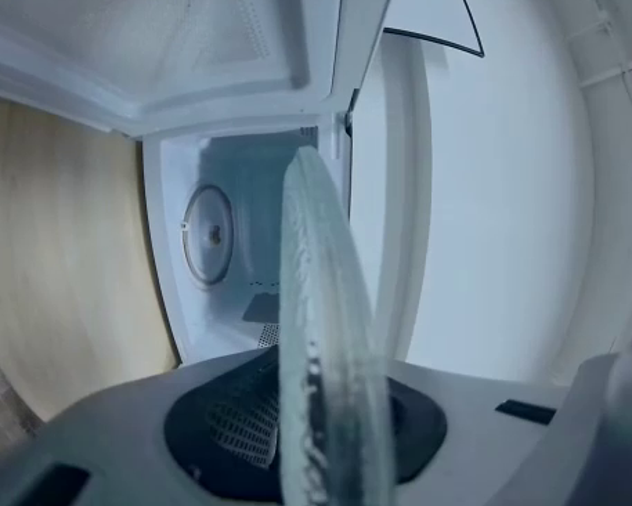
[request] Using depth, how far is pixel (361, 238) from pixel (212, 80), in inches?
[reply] 36.4 in.
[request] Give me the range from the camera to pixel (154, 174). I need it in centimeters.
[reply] 19.0 cm.
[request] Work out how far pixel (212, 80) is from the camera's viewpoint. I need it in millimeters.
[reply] 114 mm.
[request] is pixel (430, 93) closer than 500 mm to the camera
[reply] Nope.
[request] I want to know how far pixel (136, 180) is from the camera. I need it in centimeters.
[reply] 19.5 cm.
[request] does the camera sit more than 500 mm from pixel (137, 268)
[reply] Nope.
